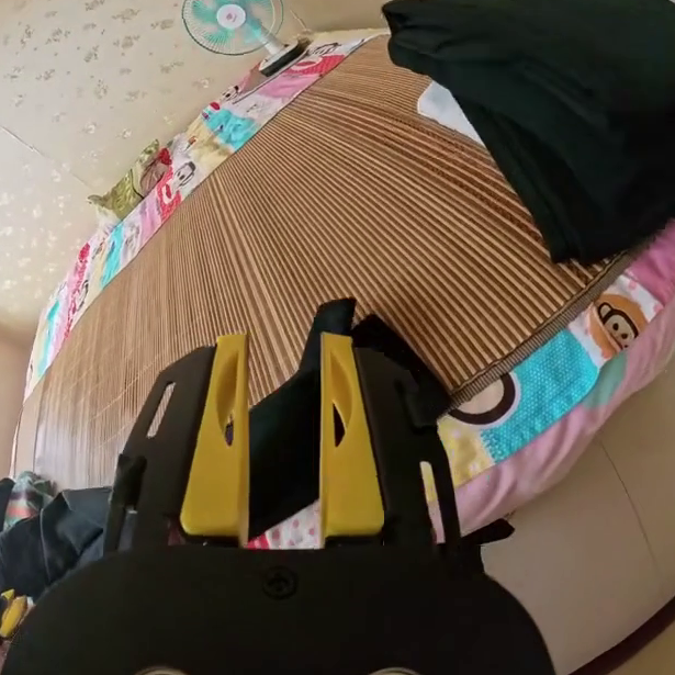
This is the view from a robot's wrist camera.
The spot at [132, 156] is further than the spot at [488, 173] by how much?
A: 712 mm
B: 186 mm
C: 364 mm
A
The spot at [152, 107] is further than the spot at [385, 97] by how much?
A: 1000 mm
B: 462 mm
B
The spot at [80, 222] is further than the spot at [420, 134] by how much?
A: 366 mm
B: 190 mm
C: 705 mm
C
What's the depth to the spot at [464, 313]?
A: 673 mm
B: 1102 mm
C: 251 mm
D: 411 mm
C
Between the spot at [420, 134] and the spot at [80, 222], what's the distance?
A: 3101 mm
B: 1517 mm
B
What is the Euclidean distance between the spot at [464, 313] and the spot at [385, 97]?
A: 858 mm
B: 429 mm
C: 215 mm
B
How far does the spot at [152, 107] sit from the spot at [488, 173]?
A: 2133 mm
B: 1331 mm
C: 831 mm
B
